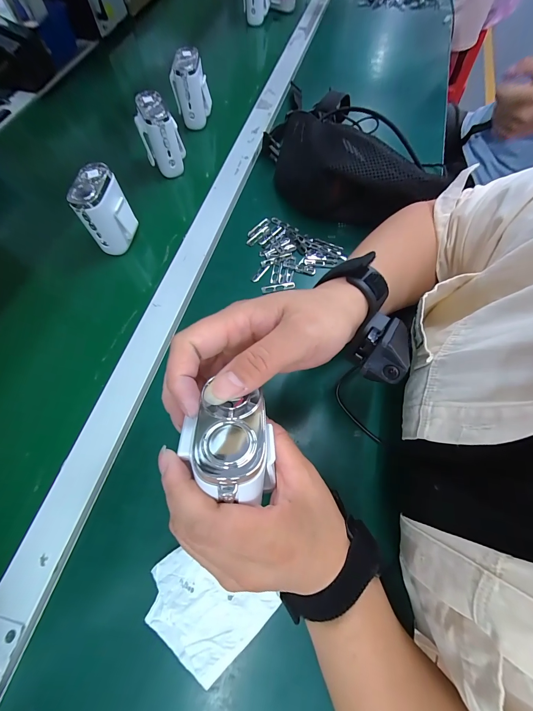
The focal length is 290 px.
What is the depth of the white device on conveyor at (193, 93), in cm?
47.9
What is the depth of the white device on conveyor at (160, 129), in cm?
42.5
